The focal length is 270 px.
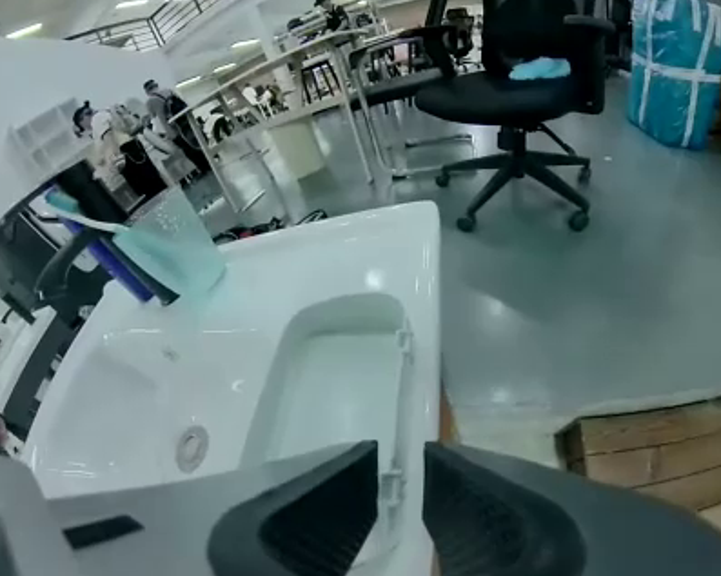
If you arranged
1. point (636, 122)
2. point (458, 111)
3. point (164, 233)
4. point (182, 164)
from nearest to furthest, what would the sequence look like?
1. point (164, 233)
2. point (458, 111)
3. point (636, 122)
4. point (182, 164)

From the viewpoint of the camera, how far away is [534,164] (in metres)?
0.81

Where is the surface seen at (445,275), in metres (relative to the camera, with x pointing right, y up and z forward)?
(0.264, 0.041, 0.826)

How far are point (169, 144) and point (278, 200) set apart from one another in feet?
9.02

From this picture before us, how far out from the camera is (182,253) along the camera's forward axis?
0.23m

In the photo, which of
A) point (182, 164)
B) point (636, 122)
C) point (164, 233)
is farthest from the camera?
point (182, 164)

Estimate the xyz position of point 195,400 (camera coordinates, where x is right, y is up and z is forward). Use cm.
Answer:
(-12.6, -8.2, 18.6)

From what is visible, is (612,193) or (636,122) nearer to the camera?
(612,193)

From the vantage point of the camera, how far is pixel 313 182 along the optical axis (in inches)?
67.43

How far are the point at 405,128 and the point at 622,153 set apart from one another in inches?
57.41

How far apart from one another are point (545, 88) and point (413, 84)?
599 millimetres

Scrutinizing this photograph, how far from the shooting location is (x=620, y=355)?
45.2cm

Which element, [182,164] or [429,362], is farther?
[182,164]

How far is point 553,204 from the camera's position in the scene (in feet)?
2.84

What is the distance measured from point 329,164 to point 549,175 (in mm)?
1463

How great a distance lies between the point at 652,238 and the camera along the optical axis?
1.973 ft

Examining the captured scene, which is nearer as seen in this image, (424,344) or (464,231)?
(424,344)

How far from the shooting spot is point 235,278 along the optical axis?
0.856ft

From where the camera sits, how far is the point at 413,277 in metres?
0.18

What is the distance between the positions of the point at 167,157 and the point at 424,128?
11.099 feet

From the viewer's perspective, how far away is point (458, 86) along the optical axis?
75.9cm

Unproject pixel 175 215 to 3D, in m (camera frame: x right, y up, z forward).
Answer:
(-0.160, 0.063, 0.218)

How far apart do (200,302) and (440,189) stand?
3.730 feet
